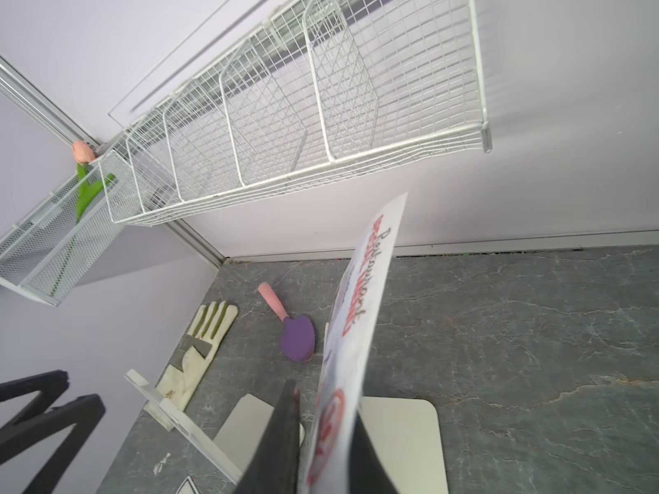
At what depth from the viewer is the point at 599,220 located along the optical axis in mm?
377

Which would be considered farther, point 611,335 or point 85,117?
point 85,117

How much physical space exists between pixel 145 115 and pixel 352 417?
0.534m

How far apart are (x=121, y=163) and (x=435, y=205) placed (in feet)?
1.954

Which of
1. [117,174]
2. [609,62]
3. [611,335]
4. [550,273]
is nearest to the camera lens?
[609,62]

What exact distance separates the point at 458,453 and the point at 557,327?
0.601 feet

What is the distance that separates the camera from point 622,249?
37.3 centimetres

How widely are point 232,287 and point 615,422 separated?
681 millimetres

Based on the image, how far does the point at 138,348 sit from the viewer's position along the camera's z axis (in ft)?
2.116

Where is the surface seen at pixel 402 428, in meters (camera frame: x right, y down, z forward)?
(0.090, 0.213, 0.360)

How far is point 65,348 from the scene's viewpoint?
537mm

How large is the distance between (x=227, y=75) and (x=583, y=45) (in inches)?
14.76

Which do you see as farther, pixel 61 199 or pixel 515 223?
pixel 61 199

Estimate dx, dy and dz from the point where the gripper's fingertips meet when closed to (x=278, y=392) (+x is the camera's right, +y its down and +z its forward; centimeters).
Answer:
(-8.2, 18.3, 37.7)

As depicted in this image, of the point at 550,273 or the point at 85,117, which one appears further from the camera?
the point at 85,117

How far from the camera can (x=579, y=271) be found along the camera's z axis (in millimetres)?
381

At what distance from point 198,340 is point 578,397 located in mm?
661

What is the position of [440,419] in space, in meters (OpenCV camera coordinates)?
(0.135, 0.197, 0.354)

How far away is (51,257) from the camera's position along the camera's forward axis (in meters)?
0.420

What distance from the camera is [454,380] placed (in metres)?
0.371

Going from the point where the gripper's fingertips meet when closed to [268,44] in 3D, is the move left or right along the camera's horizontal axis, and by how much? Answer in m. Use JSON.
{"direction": "left", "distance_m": 0.066}

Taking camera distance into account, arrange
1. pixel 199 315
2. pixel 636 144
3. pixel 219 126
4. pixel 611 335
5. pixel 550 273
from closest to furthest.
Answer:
pixel 636 144
pixel 611 335
pixel 550 273
pixel 219 126
pixel 199 315

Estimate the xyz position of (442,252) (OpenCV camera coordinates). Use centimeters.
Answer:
(19.2, 0.7, 48.8)

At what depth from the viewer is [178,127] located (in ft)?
1.491

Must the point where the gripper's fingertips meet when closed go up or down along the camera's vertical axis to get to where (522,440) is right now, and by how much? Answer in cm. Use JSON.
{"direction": "down", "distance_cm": 14.3}

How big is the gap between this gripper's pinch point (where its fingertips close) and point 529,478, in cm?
32.9

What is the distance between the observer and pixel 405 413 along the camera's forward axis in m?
0.369
